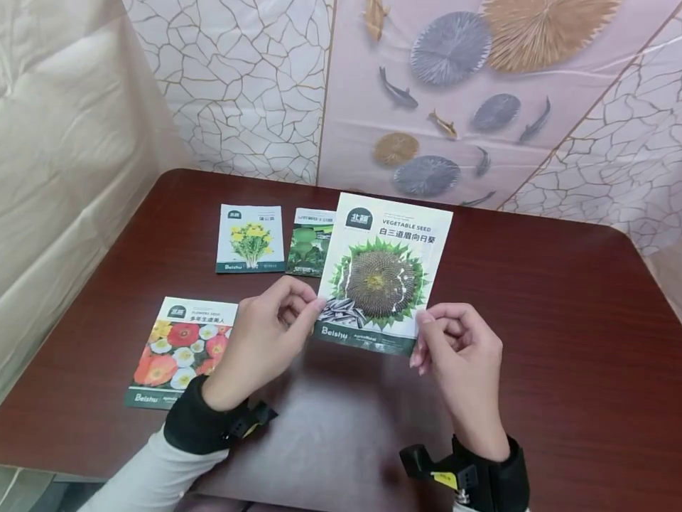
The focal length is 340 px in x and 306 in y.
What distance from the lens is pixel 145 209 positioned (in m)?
0.641

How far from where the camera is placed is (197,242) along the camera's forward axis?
0.600 metres

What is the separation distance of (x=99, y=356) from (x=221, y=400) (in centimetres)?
27.6

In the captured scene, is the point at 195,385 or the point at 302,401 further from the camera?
the point at 302,401

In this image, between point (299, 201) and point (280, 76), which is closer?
point (280, 76)

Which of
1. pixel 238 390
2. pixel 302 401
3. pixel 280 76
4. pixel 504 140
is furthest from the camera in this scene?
pixel 504 140

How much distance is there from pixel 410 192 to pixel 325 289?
0.441 metres

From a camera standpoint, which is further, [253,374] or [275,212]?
[275,212]

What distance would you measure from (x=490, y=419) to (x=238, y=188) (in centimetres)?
61.6

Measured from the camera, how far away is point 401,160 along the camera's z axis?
645 millimetres

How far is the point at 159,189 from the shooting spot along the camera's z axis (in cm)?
69.0

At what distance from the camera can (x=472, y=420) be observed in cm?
30.8

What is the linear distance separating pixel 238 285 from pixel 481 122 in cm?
48.3

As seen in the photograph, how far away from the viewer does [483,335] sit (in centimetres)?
32.9

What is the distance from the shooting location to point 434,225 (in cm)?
34.5

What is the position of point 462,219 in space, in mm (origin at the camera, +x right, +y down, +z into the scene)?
(255, -85, 743)

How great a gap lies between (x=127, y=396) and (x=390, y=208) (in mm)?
420

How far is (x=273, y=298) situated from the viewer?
0.323m

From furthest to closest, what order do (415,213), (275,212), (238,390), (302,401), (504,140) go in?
(275,212) > (504,140) > (302,401) > (415,213) > (238,390)

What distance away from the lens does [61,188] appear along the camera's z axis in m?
0.424

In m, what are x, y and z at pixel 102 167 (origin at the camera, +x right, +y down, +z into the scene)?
(-0.360, -0.147, 0.495)

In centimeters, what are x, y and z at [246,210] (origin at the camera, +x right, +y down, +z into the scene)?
(-18.6, -9.8, 66.1)

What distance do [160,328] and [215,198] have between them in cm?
30.8
